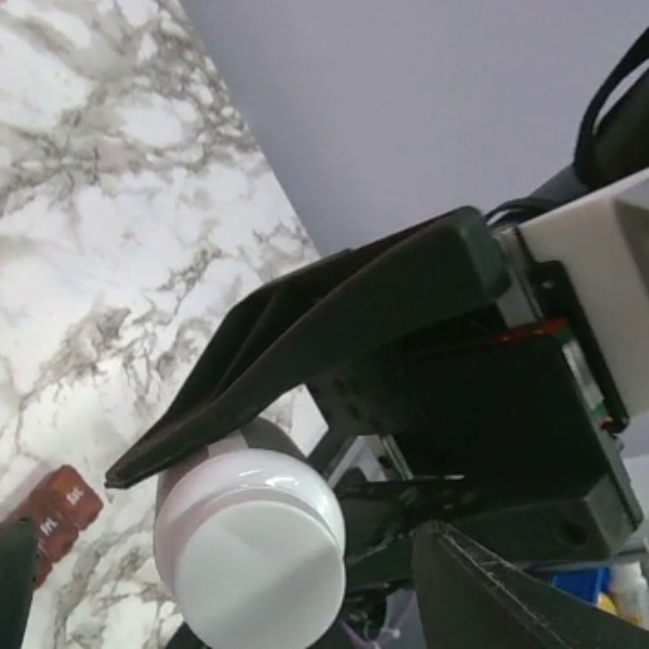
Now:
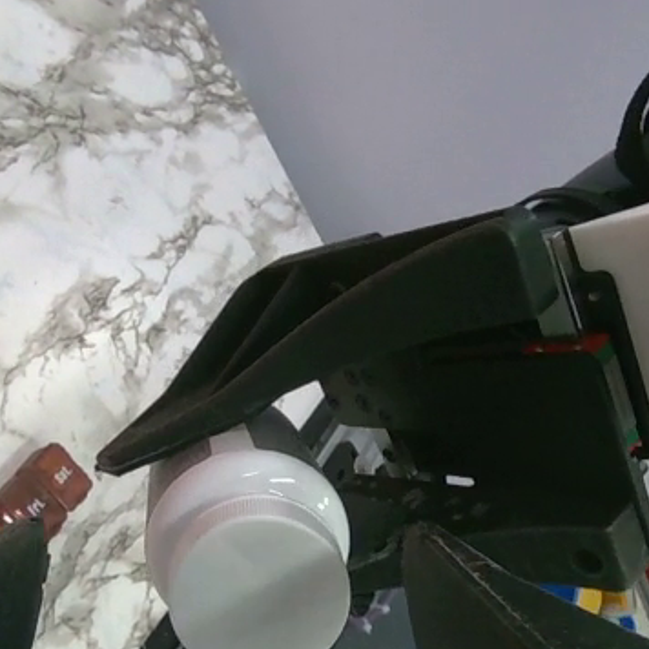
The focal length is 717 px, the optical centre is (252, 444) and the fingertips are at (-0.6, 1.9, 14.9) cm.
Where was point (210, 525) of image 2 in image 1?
[211, 513]
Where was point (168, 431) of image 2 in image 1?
[170, 442]
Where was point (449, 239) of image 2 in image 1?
[407, 241]
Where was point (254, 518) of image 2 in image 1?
[252, 504]
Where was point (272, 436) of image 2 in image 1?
[266, 439]
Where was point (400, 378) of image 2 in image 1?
[383, 380]
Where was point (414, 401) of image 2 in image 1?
[399, 402]
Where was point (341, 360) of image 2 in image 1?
[324, 363]
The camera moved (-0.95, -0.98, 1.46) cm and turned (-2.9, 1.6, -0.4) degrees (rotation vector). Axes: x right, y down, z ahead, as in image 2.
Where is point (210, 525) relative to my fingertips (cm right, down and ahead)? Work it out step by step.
Same point in image 1: (211, 513)
Lens distortion: small
Without the rotation = (211, 513) rotated by (2.9, -1.6, 0.4) degrees = (191, 476)
Shift in y = 476 - 525 = -49 px
Pixels from centre = 476 - 444 = 32 px
Depth = (focal length * move down - pixels from centre * move ahead) / shift = (717 * (-0.98) - 32 * 1.46) / (-49) = (-702.66 - 46.72) / (-49) = -749.38 / (-49) = 15.3 cm
Right of the camera = (x - centre x) * depth / focal length = (210 - 252) * 15.3 / 717 = -0.9 cm
Down from the camera = (y - centre y) * depth / focal length = (525 - 444) * 15.3 / 717 = 1.7 cm
From the fingertips = (right, down, depth) - fingertips = (-0.9, 1.7, 15.3) - (-0.6, 1.9, 14.9) = (-0.3, -0.2, 0.4) cm
Between the fingers? yes
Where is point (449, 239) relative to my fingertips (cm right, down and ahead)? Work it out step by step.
Same point in image 1: (407, 241)
Lens distortion: small
Without the rotation = (407, 241) rotated by (2.9, -1.6, 0.4) degrees = (390, 204)
Shift in x = 390 - 449 = -59 px
Pixels from centre = 390 - 252 = 138 px
Depth = (focal length * move right - pixels from centre * move ahead) / shift = (717 * (-0.95) - 138 * 1.46) / (-59) = (-681.15 - 201.48) / (-59) = -882.63 / (-59) = 15.0 cm
Right of the camera = (x - centre x) * depth / focal length = (449 - 252) * 15.0 / 717 = 4.1 cm
Down from the camera = (y - centre y) * depth / focal length = (239 - 444) * 15.0 / 717 = -4.3 cm
From the fingertips = (right, down, depth) - fingertips = (4.1, -4.3, 15.0) - (-0.6, 1.9, 14.9) = (4.7, -6.2, 0.1) cm
Between the fingers? no
